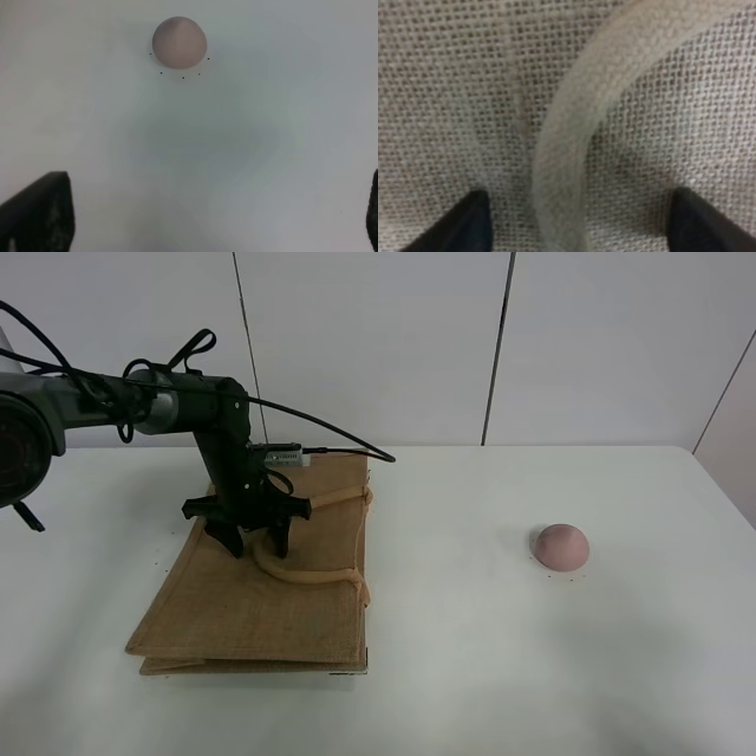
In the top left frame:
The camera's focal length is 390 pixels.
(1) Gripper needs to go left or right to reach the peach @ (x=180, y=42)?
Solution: left
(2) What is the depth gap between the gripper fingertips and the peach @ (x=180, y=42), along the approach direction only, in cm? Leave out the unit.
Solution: 35.9
